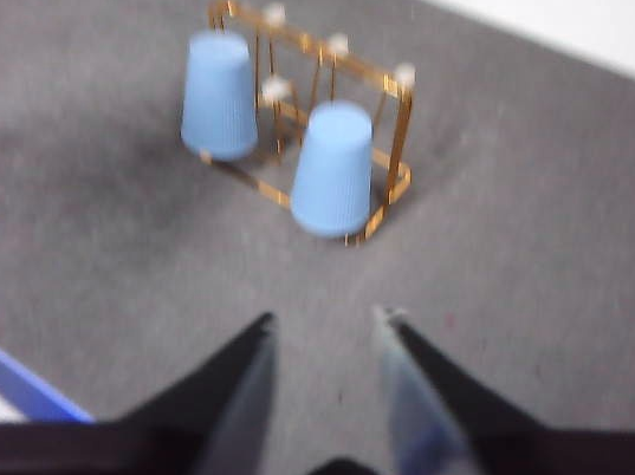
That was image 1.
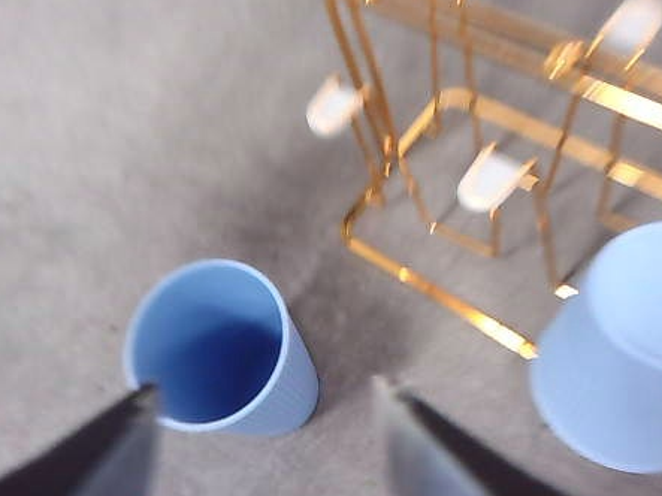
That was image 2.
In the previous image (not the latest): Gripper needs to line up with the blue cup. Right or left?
left

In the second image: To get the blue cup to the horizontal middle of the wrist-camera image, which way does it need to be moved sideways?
left

